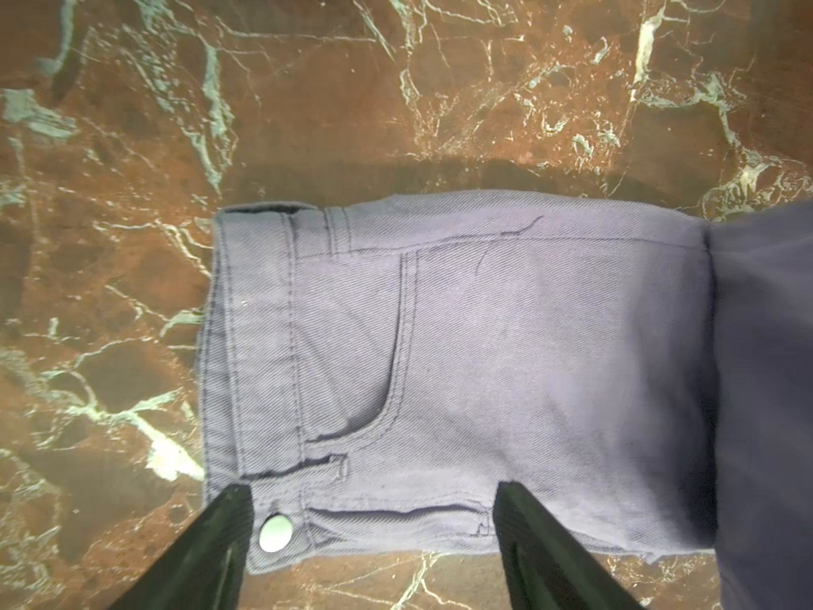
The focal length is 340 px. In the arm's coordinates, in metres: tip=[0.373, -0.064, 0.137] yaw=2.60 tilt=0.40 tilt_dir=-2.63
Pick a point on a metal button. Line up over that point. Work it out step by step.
Metal button: pixel (275, 531)
Spot straight below the gripper: (337, 379)
Offset right in the image ≈ -0.035 m
Offset up in the image ≈ -0.079 m
Image right, in the arm's axes = (cos(yaw), sin(yaw)) = (cos(2.60), sin(2.60)) = (-0.857, 0.516)
Image up, in the arm's axes = (-sin(yaw), cos(yaw)) = (-0.516, -0.857)
Move = offset right × image right + offset up × image up = -0.035 × (-0.857, 0.516) + (-0.079) × (-0.516, -0.857) = (0.071, 0.050) m
Goal = tip + move = (0.373, -0.064) + (0.071, 0.050) = (0.444, -0.014) m
Length of the move = √(0.071² + 0.050²) = 0.087 m
Lined up already (within 0.02 m)? 0.087 ≥ 0.02, so no
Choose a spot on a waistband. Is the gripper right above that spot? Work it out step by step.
Waistband: pixel (249, 343)
Spot straight below the gripper: (337, 379)
Offset right in the image ≈ -0.044 m
Offset up in the image ≈ 0.020 m
Image right, in the arm's axes = (cos(yaw), sin(yaw)) = (cos(2.60), sin(2.60)) = (-0.857, 0.516)
Image up, in the arm's axes = (-sin(yaw), cos(yaw)) = (-0.516, -0.857)
Move = offset right × image right + offset up × image up = -0.044 × (-0.857, 0.516) + 0.020 × (-0.516, -0.857) = (0.027, -0.040) m
Goal = tip + move = (0.373, -0.064) + (0.027, -0.040) = (0.400, -0.104) m
Length of the move = √(0.027² + (-0.040)²) = 0.048 m
Lined up (within 0.02 m)? 0.048 ≥ 0.02, so no
